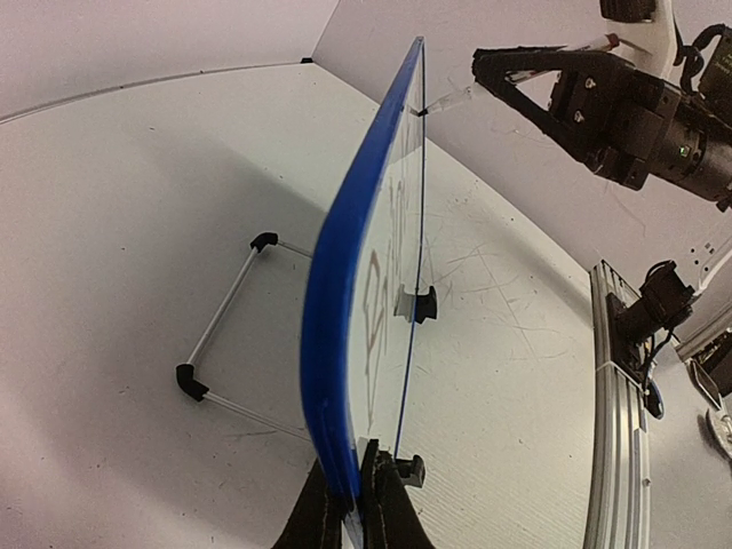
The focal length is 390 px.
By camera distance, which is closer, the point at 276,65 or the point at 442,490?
the point at 442,490

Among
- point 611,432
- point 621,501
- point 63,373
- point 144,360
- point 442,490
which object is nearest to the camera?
point 63,373

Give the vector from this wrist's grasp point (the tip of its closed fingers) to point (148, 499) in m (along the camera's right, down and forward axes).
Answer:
(-0.114, 0.075, 0.072)

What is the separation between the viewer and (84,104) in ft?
1.13

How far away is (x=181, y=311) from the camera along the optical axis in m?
0.26

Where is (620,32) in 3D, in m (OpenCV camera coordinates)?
(0.153, -0.136, 0.161)

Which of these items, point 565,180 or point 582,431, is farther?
point 565,180

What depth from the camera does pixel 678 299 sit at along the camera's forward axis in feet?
1.43

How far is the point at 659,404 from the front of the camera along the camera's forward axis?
0.47 m

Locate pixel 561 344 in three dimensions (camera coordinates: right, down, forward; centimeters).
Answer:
(26.9, 10.2, 45.8)

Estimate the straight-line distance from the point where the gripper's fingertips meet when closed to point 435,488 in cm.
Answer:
20.0

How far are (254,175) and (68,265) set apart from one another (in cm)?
21.8

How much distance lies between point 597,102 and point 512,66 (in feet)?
0.17

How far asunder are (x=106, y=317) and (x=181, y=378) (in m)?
0.07

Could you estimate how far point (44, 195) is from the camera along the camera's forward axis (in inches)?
9.90

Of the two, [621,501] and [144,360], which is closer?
[144,360]

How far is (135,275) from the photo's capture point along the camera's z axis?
254mm

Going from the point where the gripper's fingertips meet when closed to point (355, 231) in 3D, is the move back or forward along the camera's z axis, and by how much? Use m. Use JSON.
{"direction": "back", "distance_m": 0.033}

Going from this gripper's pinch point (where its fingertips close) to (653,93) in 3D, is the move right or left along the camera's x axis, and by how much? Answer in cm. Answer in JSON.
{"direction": "right", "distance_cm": 15.6}

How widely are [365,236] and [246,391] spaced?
0.694 ft

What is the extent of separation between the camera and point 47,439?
155 mm

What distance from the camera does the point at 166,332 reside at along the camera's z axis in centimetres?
24.0

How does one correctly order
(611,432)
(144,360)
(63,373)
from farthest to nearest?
(611,432) → (144,360) → (63,373)

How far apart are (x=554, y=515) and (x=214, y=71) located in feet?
2.45

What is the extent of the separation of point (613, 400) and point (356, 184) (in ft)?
1.69

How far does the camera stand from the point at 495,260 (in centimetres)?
51.8

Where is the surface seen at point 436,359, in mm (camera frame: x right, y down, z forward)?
(72, 83, 340)
